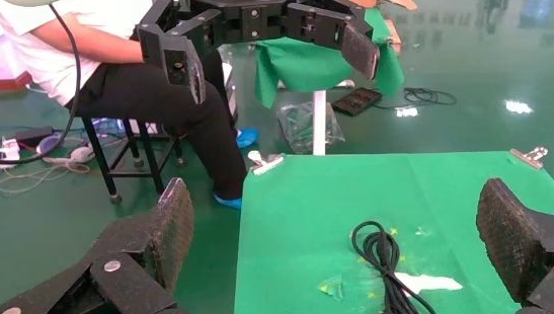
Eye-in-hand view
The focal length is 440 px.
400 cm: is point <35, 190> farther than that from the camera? no
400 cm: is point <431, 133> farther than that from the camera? no
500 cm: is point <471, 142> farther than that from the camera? no
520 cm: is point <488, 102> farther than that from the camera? no
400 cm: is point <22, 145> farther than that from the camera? no
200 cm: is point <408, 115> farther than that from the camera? yes
